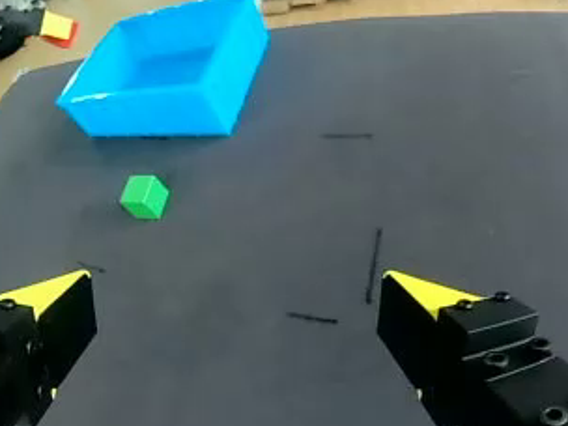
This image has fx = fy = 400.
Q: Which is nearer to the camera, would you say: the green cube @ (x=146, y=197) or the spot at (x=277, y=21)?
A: The green cube @ (x=146, y=197).
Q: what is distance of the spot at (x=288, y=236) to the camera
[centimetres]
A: Approximately 31.6 centimetres.
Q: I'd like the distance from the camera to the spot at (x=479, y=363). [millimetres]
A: Approximately 70 millimetres.
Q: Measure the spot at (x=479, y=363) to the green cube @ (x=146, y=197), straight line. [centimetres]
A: Approximately 32.4 centimetres.
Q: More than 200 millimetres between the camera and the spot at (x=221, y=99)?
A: Yes.
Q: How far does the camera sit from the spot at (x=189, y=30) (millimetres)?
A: Approximately 464 millimetres.
